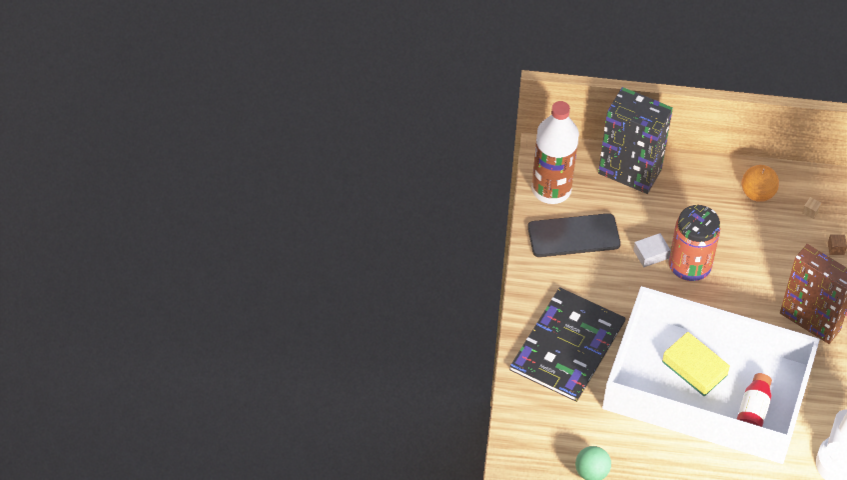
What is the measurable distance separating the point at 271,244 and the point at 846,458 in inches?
70.11

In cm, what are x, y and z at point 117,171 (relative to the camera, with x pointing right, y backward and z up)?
(-68.7, -505.6, 15.3)

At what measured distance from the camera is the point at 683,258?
12.271ft

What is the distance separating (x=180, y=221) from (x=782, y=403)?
1.764 m

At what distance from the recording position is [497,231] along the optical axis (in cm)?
498.6

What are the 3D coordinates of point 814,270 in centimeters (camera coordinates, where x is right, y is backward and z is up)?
(62.7, -361.3, -4.9)

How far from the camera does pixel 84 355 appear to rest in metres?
4.773

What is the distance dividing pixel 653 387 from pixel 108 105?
1937 mm

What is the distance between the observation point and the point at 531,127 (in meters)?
3.952

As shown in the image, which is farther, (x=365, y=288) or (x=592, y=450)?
(x=365, y=288)

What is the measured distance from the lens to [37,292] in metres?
4.863

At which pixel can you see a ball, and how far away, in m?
(593, 463), 3.522 m

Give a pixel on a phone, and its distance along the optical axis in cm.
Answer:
(573, 235), 383.0 cm

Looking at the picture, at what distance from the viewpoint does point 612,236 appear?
383.0 cm

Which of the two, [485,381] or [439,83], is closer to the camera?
[485,381]

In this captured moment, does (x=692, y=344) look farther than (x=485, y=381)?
No

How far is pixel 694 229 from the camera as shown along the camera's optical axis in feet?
12.123

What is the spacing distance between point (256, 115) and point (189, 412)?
798 mm

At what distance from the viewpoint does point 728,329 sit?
3692mm
